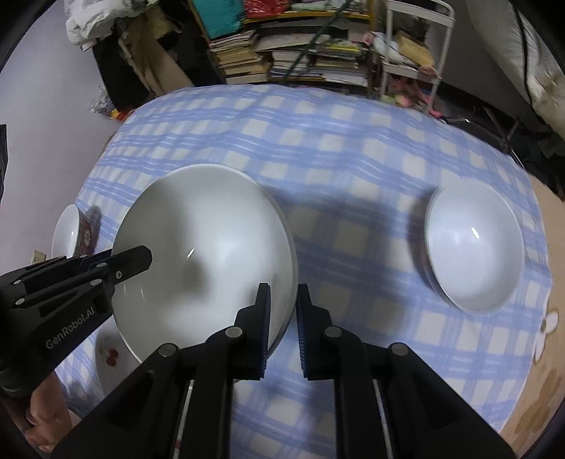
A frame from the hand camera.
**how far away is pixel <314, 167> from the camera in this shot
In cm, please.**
Approximately 22.3 centimetres

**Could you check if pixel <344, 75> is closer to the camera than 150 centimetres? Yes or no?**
Yes

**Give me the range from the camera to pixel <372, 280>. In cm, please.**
Approximately 17.5 centimetres

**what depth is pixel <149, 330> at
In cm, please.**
Approximately 12.6 centimetres

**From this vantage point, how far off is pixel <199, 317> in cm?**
Approximately 15.2 centimetres

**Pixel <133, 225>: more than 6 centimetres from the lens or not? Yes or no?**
Yes

